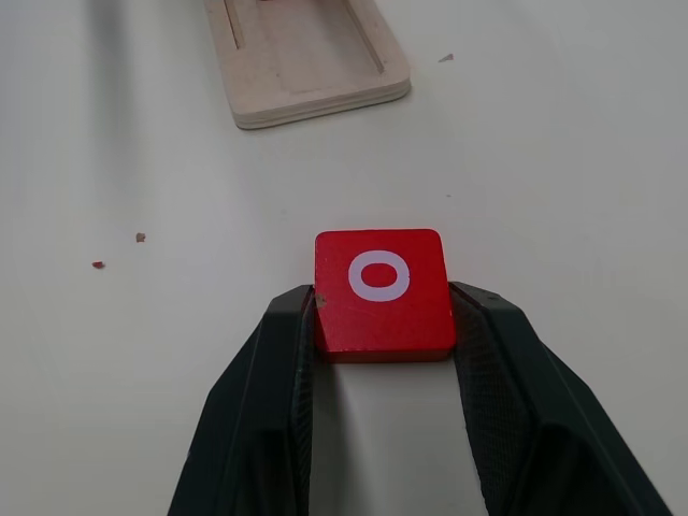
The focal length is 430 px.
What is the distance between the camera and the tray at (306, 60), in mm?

Approx. 150 millimeters.

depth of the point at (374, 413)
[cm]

Approx. 9.8 centimeters.

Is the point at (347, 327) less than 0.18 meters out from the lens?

Yes.

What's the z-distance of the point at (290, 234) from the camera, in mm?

Approx. 120 millimeters.

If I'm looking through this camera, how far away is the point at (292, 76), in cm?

Approx. 14.6 centimeters.

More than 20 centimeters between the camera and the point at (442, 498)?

No.

